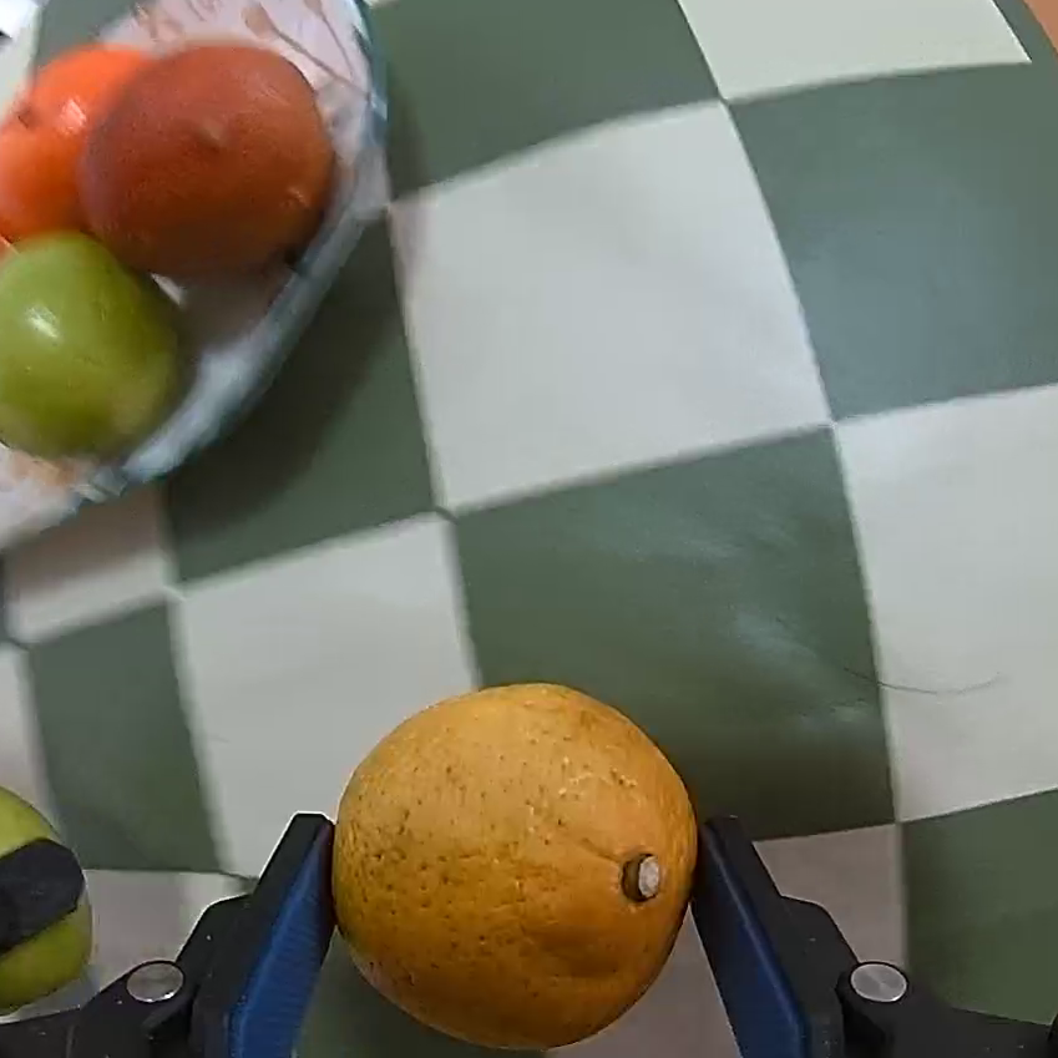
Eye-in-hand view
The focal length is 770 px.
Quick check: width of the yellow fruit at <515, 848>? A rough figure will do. 0.04 m
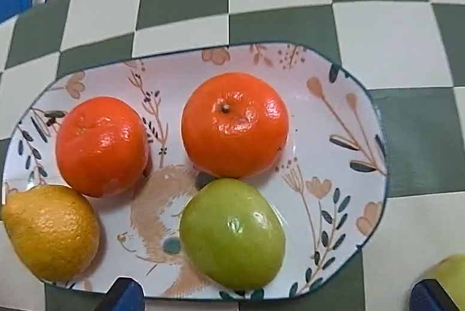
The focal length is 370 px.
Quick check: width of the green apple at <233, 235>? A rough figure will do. 0.06 m
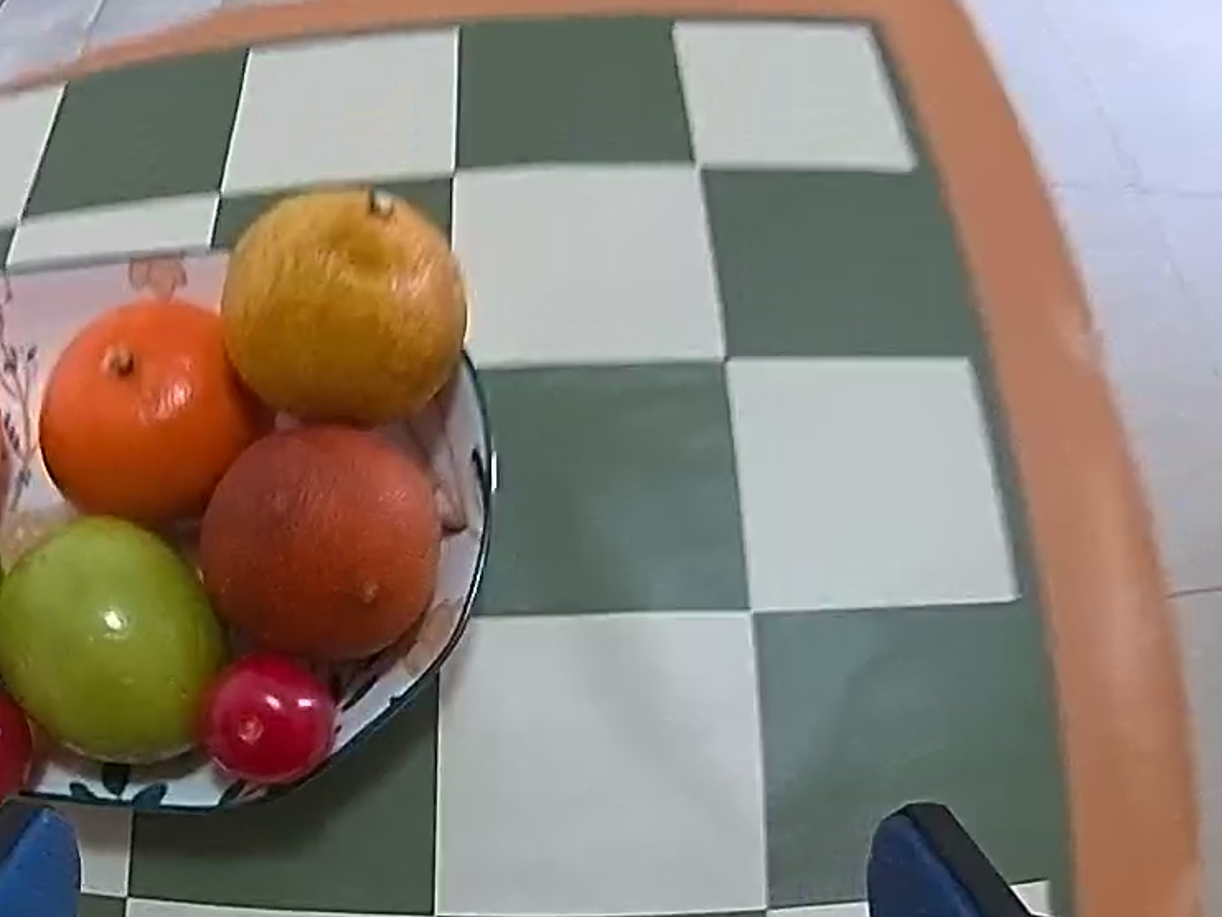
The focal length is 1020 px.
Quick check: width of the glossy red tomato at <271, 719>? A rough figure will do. 0.03 m
